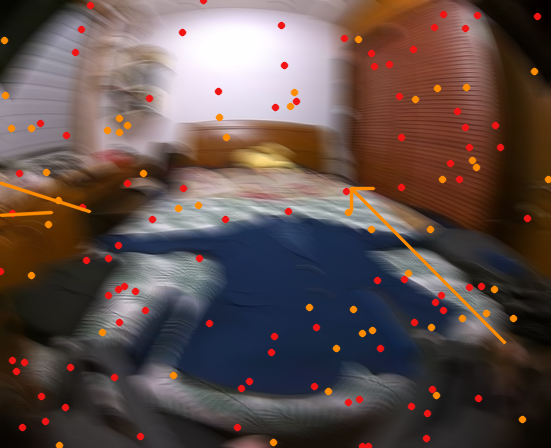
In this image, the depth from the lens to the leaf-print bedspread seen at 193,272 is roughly 0.5 metres.
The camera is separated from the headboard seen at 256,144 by 2.0 metres.
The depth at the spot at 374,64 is 1.2 metres.
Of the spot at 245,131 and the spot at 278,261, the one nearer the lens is the spot at 278,261.
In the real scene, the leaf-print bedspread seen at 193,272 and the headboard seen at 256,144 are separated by 1.8 metres, point to point.
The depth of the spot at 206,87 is 1.8 metres.
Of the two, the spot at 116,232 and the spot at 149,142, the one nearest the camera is the spot at 116,232.
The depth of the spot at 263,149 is 1.9 metres.
